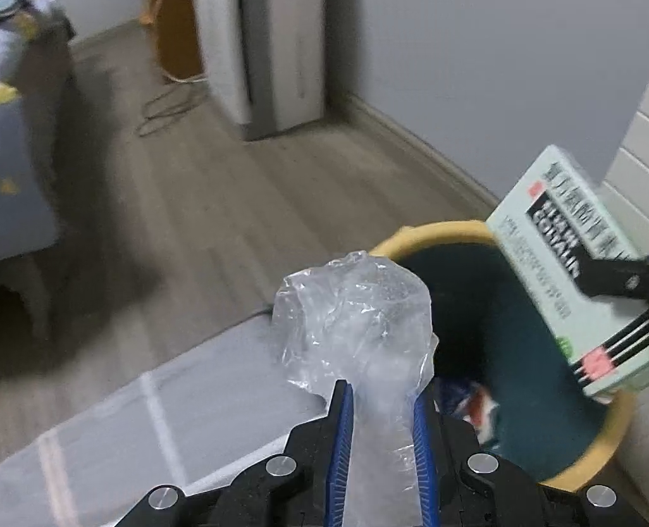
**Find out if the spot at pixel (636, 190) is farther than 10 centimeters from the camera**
Yes.

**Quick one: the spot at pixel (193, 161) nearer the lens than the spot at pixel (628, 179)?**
No.

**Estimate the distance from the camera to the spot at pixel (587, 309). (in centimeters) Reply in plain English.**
From where the picture was taken, the spot at pixel (587, 309) is about 16.9 centimeters away.

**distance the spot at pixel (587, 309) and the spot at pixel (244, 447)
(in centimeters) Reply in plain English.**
Between the spot at pixel (587, 309) and the spot at pixel (244, 447), the distance is 24.7 centimeters.

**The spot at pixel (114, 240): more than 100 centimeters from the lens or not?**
No.

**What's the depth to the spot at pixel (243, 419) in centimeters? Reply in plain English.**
The image puts the spot at pixel (243, 419) at a depth of 27.7 centimeters.

